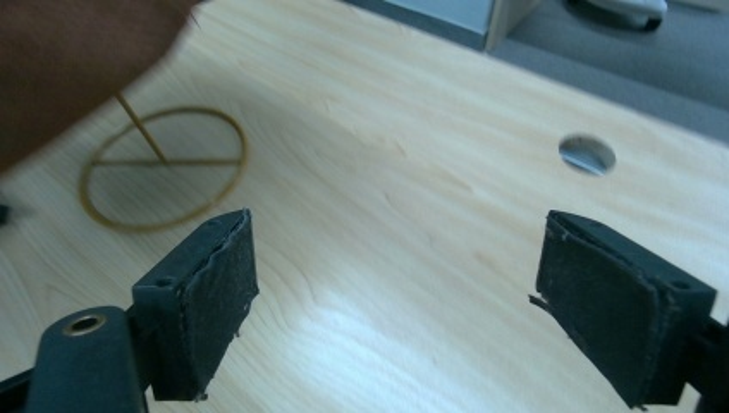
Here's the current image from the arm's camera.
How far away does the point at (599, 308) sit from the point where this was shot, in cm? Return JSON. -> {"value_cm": 7.6}
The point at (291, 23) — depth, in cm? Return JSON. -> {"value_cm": 54.1}
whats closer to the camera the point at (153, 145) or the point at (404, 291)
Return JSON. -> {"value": "point at (404, 291)"}
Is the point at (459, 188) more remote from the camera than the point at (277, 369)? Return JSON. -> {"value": true}
